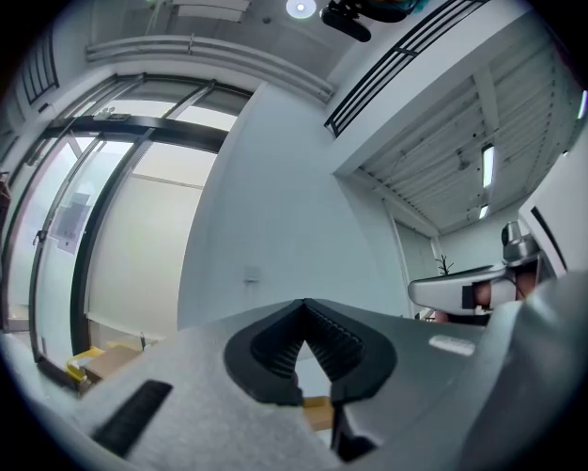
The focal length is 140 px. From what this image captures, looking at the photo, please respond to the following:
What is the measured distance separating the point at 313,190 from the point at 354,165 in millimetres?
638

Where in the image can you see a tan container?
[318,413]

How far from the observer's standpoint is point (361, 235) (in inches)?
53.57

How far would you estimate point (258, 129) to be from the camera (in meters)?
1.187

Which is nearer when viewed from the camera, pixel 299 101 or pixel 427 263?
pixel 299 101

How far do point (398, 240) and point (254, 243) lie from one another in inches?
77.13

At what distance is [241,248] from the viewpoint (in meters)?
0.788

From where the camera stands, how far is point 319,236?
3.576 ft

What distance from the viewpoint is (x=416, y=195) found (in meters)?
2.111

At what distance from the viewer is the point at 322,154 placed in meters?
1.541

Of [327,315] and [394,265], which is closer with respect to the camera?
[327,315]

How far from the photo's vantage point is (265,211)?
3.068 feet

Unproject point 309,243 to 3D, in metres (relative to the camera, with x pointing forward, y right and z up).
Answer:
(1.021, 0.113, -0.055)

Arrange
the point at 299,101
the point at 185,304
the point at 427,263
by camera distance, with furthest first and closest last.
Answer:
the point at 427,263 → the point at 299,101 → the point at 185,304

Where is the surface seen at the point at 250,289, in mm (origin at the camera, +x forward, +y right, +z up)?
(738, -241, -295)

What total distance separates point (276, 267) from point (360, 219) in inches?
42.88

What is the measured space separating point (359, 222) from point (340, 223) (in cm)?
31.7

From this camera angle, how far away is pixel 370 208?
166.3 centimetres
